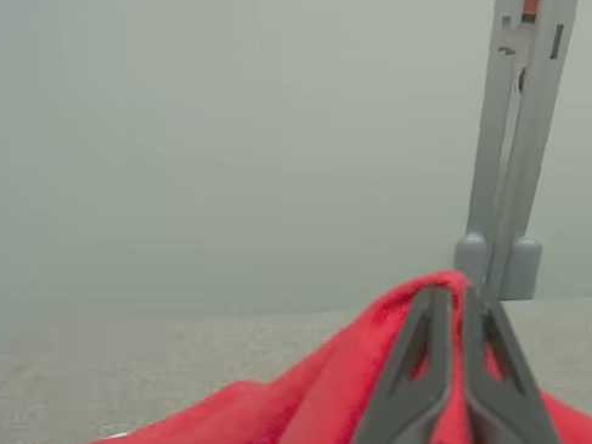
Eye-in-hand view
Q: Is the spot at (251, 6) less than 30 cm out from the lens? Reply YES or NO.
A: NO
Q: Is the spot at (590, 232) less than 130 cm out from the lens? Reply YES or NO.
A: YES
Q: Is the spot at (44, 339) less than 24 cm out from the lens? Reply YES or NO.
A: NO
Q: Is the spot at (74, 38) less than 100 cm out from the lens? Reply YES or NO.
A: YES
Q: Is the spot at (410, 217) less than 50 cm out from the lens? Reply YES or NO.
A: NO
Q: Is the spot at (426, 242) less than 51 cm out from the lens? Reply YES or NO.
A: NO
